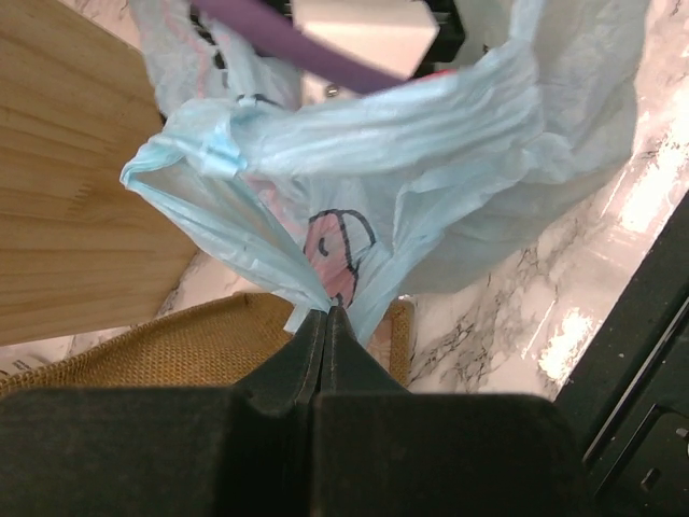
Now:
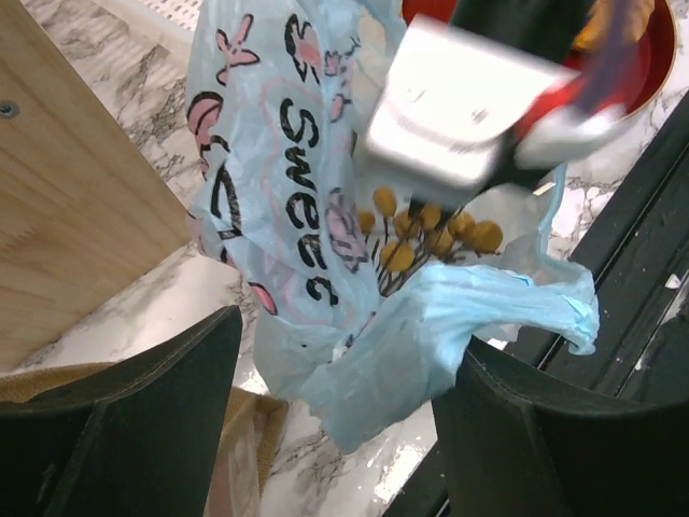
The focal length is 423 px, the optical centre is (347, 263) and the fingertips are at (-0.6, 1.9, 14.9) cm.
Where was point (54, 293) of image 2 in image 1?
[149, 244]
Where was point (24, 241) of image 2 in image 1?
[85, 200]
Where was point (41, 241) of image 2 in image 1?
[102, 196]
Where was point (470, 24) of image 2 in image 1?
out of view
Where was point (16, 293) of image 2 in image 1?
[113, 253]
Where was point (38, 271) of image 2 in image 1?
[120, 227]
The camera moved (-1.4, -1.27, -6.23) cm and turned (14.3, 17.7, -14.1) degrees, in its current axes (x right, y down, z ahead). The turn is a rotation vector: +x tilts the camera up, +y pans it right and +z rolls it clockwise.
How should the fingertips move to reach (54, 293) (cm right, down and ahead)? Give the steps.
Match in image 1: (149, 244)
Lens distortion: small
Corrected for the turn = (149, 244) rotated by (-14.3, -17.7, 14.1) degrees = (-45, 280)
Parallax in x = -45 − 54 = -99 px
Pixels from centre = -45 − 347 = -392 px
Depth = (focal length × move right − pixels from centre × move ahead) / parallax = (423 × (-1.4) − (-392) × (-6.23)) / (-99) = (-592.2 − 2442.16) / (-99) = -3034.36 / (-99) = 30.7 cm
Right of the camera ≈ -21.6 cm
Down from the camera ≈ 2.2 cm
From the fingertips = (right, down, depth) − fingertips = (-21.6, 2.2, 30.7) − (-0.6, 1.9, 14.9) = (-21.0, 0.3, 15.8) cm
Between the fingers? no
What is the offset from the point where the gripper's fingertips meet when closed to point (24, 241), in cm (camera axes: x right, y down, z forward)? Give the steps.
Match in image 1: (85, 200)
Lens distortion: small
Corrected for the turn = (85, 200) rotated by (-14.3, -17.7, 14.1) degrees = (-114, 206)
Parallax in x = -114 − 24 = -138 px
Pixels from centre = -114 − 347 = -461 px
Depth = (focal length × move right − pixels from centre × move ahead) / parallax = (423 × (-1.4) − (-461) × (-6.23)) / (-138) = (-592.2 − 2872.03) / (-138) = -3464.23 / (-138) = 25.1 cm
Right of the camera ≈ -19.5 cm
Down from the camera ≈ -1.3 cm
From the fingertips = (right, down, depth) − fingertips = (-19.5, -1.3, 25.1) − (-0.6, 1.9, 14.9) = (-18.9, -3.2, 10.2) cm
Between the fingers? no
